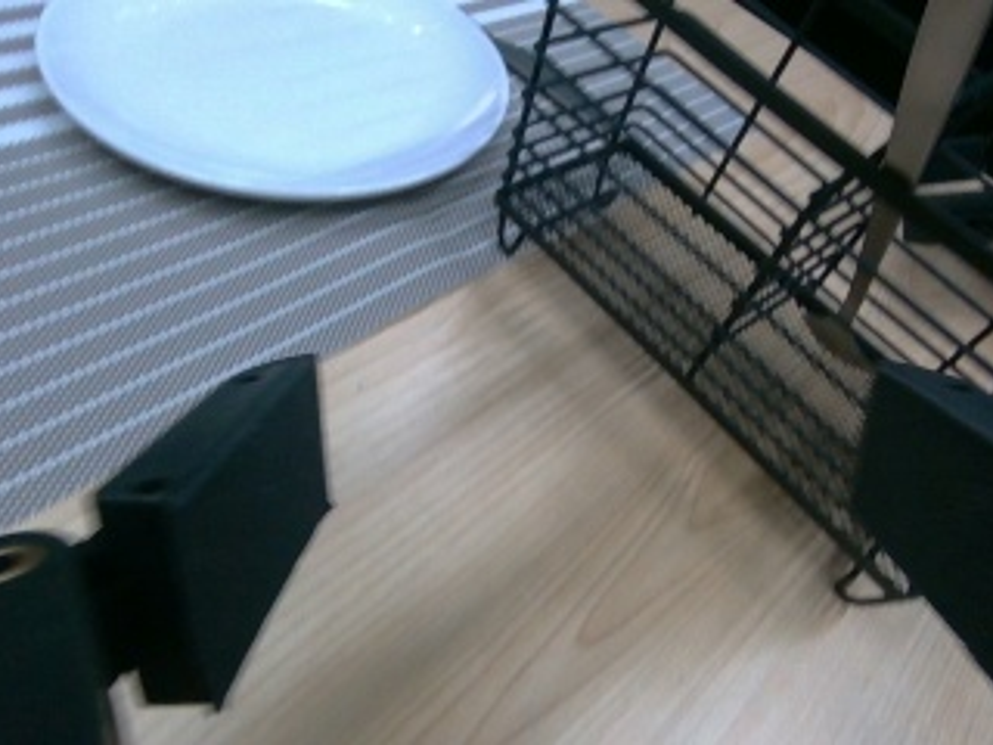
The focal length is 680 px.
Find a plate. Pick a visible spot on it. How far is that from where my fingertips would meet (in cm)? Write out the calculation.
Where the fingertips would meet: at (584, 417), depth ≈ 11.4 cm
Plate: at (265, 88), depth ≈ 31.0 cm
Forward = object depth - fingertip depth = 31.0 - 11.4 = 19.6 cm
Right of the fingertips ≈ -13.1 cm
Down from the fingertips ≈ -13.9 cm
Straight-line distance = sqrt(forward^2 + right^2 + down^2) = sqrt(19.6^2 + (-13.1)^2 + (-13.9)^2) = 27.4 cm
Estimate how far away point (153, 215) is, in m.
0.258
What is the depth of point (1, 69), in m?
0.283
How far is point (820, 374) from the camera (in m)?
0.298
